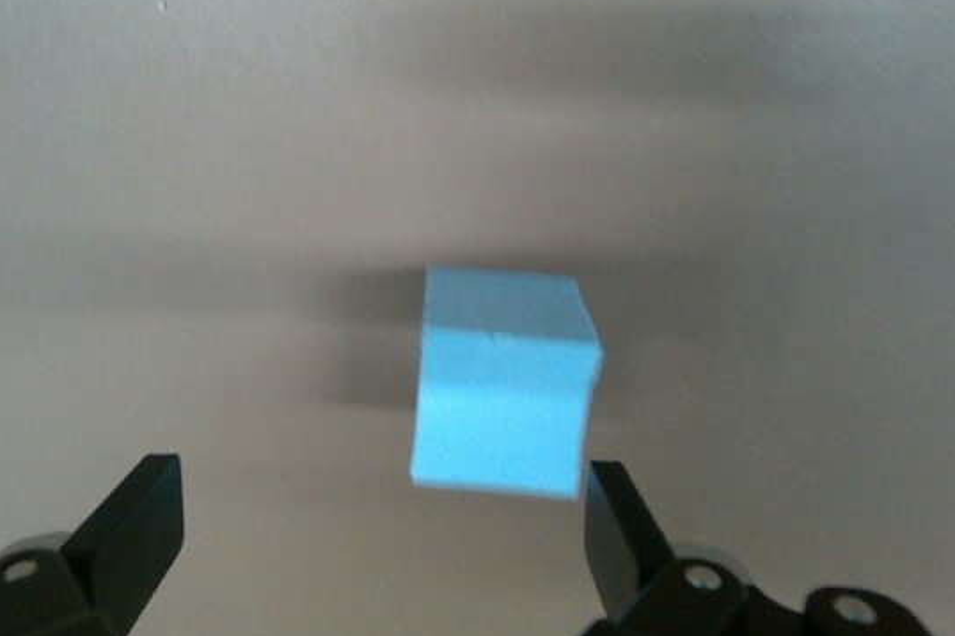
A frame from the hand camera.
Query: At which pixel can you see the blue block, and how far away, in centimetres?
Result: 501,379, 22 centimeters
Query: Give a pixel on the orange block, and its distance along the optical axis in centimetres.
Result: I can't answer that: there isn't an orange block in the photo.
